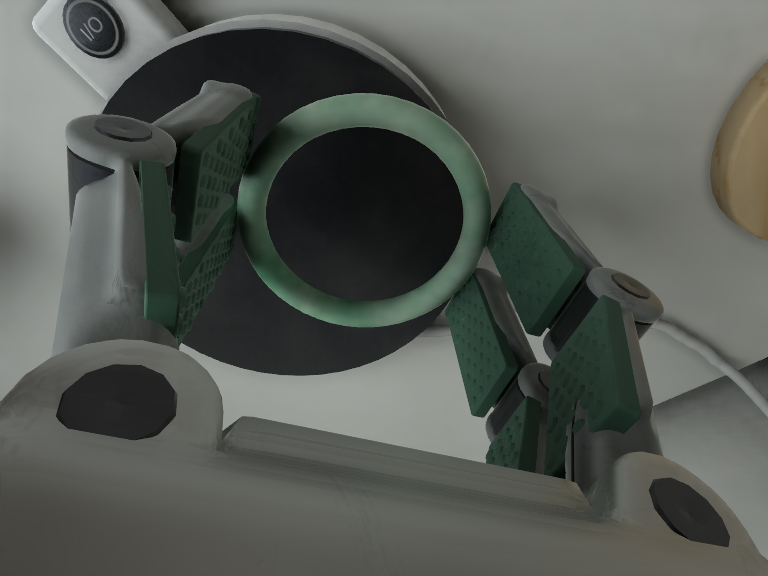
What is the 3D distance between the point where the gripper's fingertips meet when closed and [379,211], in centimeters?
4.9

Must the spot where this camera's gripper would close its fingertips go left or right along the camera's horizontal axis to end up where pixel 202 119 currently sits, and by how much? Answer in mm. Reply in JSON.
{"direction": "left", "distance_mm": 30}

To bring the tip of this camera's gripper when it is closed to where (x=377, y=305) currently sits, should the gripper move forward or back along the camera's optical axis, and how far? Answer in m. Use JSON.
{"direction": "forward", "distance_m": 0.024}

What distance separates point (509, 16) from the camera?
16.7cm

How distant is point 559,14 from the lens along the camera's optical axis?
0.17m

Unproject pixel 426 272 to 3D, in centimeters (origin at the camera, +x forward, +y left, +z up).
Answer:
(19.1, -1.8, 0.6)

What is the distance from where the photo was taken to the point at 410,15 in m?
0.17

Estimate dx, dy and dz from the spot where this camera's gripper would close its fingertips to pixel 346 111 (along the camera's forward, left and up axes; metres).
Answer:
(-0.015, 0.004, 0.030)

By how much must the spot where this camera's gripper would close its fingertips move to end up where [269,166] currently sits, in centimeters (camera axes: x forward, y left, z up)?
(-0.8, 2.5, 1.9)

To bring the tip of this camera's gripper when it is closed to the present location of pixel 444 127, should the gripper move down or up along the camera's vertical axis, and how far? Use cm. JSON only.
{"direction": "up", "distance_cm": 2.8}

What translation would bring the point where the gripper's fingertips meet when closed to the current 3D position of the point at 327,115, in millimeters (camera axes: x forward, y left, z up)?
(-15, 9, 29)

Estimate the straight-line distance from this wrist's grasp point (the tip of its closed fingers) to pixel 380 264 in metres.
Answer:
0.06

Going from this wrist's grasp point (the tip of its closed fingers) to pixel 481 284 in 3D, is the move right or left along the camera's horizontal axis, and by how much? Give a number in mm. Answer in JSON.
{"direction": "right", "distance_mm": 35}

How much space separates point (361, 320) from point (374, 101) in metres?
0.07

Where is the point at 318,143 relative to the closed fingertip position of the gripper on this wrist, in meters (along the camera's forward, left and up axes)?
(0.030, 0.017, 0.037)

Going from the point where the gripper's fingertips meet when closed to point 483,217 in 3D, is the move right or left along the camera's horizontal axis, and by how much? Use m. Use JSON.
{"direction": "right", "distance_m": 0.033}

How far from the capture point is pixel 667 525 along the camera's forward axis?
0.151 ft

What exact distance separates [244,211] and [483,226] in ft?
0.22

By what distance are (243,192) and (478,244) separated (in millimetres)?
68

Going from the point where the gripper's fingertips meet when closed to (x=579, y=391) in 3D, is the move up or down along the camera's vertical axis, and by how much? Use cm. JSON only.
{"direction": "down", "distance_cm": 3.0}
